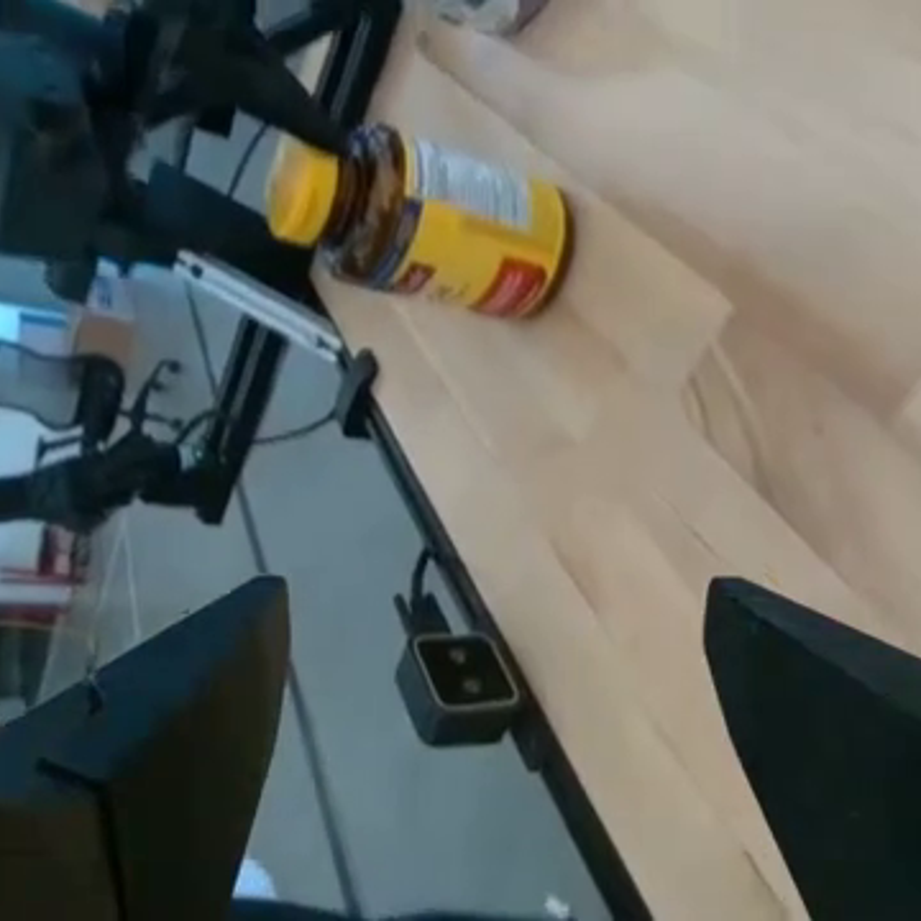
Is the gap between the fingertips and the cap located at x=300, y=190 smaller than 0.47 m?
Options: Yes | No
Yes

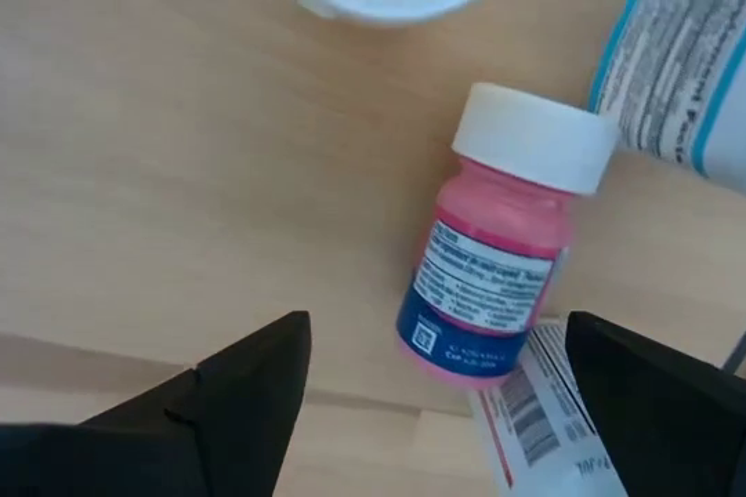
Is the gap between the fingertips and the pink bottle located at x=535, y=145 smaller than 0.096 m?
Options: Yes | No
Yes

